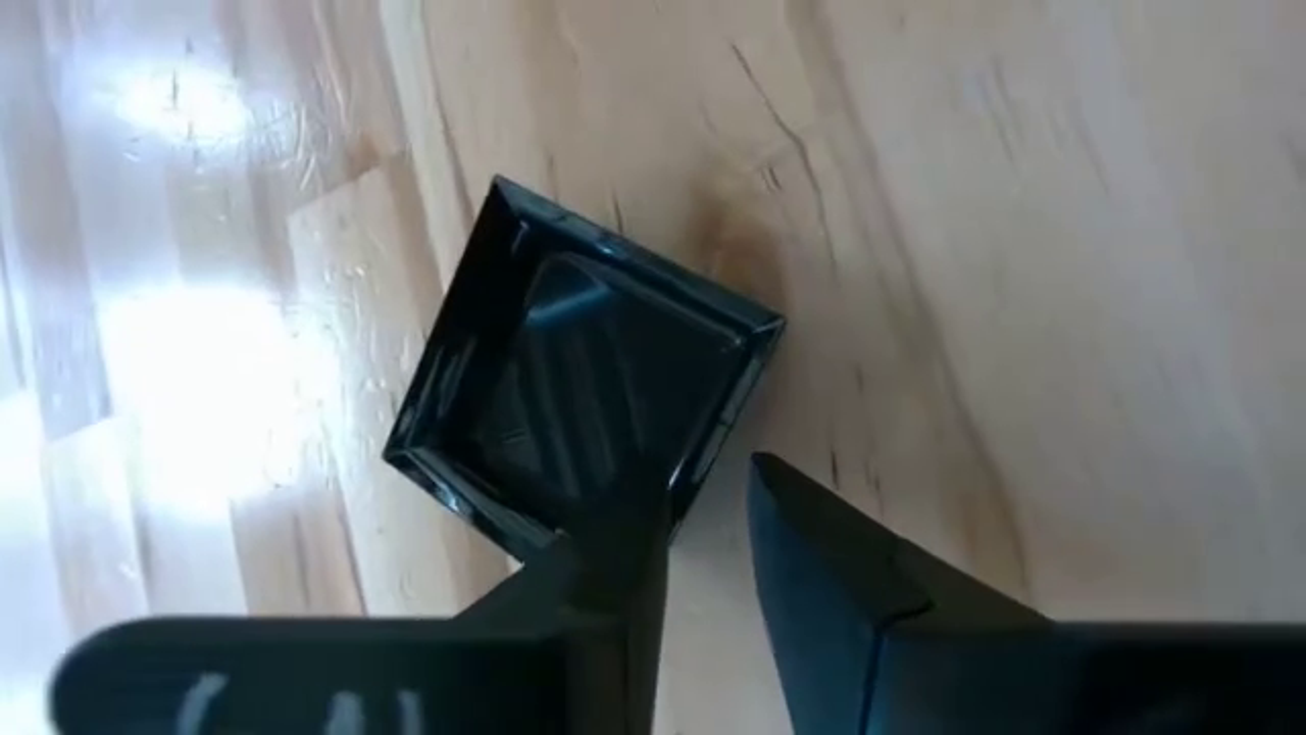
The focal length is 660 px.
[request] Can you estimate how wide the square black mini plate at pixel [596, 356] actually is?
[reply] 5.5 centimeters
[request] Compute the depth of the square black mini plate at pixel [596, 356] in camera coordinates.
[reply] 11.8 centimeters
